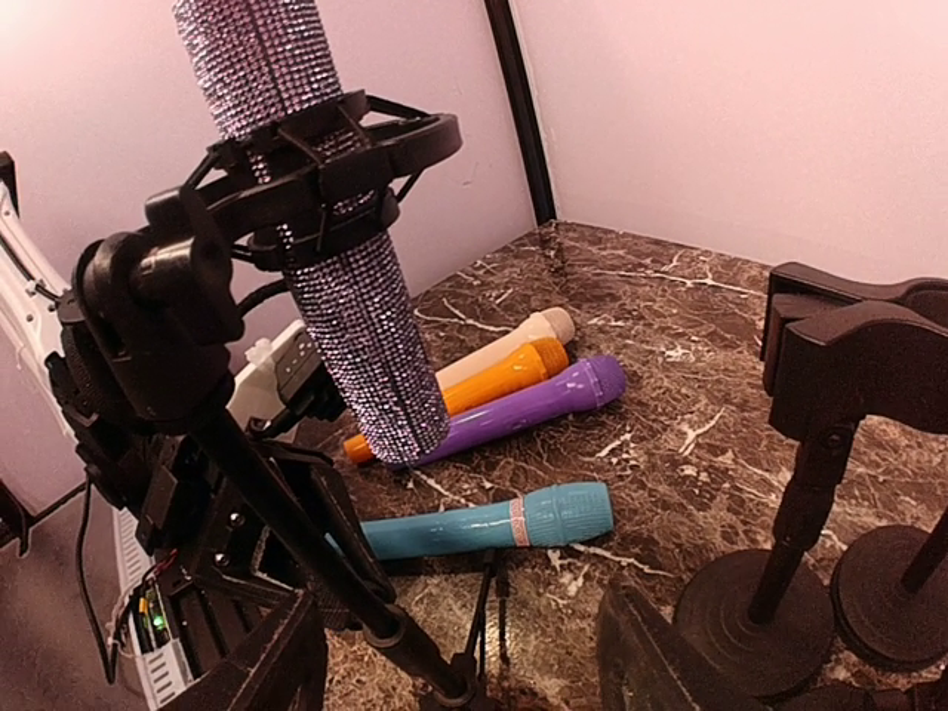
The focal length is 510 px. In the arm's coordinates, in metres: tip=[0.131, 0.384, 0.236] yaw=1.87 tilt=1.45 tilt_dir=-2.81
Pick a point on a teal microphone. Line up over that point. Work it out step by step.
Teal microphone: pixel (565, 514)
Where the gripper would land: below the image
Gap right in the image ≈ 0.027 m
Gap up in the image ≈ 0.169 m
Image right, in the arm's axes = (cos(yaw), sin(yaw)) = (cos(1.87), sin(1.87)) = (-0.295, 0.956)
Image up, in the arm's axes = (-sin(yaw), cos(yaw)) = (-0.956, -0.295)
Move = gap right * image right + gap up * image up = 0.027 * (-0.295, 0.956) + 0.169 * (-0.956, -0.295) = (-0.170, -0.024) m
New position = tip + move = (0.131, 0.384) + (-0.170, -0.024) = (-0.039, 0.360) m
Length of the move = sqrt((-0.170)^2 + (-0.024)^2) = 0.172 m
Lined up before the move (within 0.02 m)? 0.172 >= 0.02, so no
